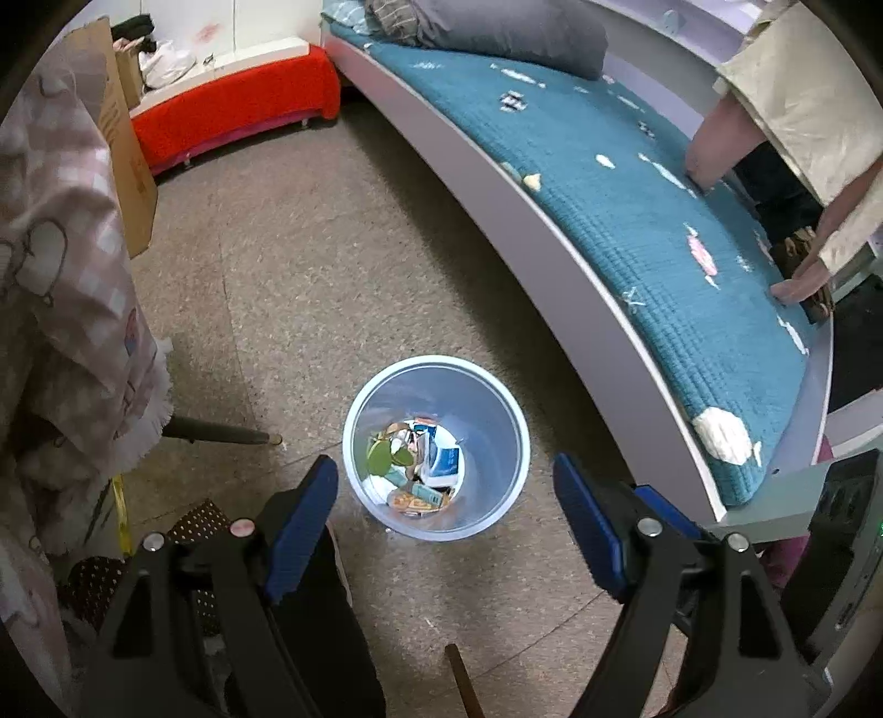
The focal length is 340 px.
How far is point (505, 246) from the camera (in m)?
0.533
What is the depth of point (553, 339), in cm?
83.6
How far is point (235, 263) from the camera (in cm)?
75.7
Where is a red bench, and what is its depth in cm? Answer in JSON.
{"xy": [232, 116], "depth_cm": 77.3}
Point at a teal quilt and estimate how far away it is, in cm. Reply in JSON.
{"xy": [635, 194], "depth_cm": 48.3}
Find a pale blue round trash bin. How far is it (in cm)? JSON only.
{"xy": [500, 486], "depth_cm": 46.5}
